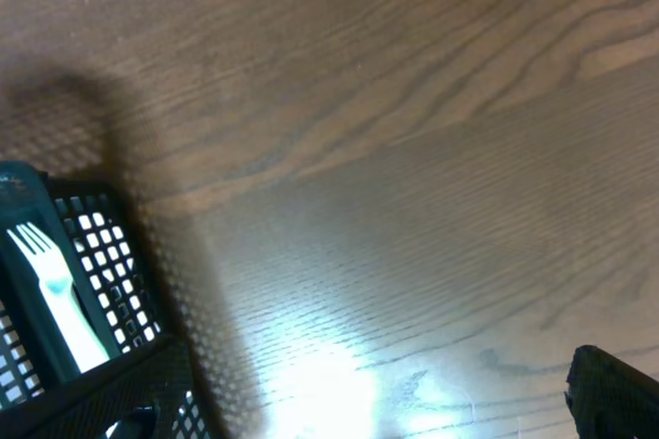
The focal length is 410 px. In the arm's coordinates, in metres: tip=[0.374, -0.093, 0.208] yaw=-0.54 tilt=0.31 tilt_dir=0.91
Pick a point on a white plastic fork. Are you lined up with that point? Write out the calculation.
White plastic fork: pixel (43, 255)
Where the gripper would land: (366, 233)
Offset right in the image ≈ -0.235 m
Offset up in the image ≈ -0.014 m
Image right, in the arm's axes = (cos(yaw), sin(yaw)) = (cos(-0.54), sin(-0.54)) = (0.858, -0.514)
Image up, in the arm's axes = (-sin(yaw), cos(yaw)) = (0.514, 0.858)
Move = offset right × image right + offset up × image up = -0.235 × (0.858, -0.514) + (-0.014) × (0.514, 0.858) = (-0.209, 0.109) m
Target = tip + move = (0.374, -0.093) + (-0.209, 0.109) = (0.165, 0.016) m
Distance to move = √((-0.209)² + 0.109²) = 0.236 m
Lined up (within 0.02 m)? 0.236 ≥ 0.02, so no
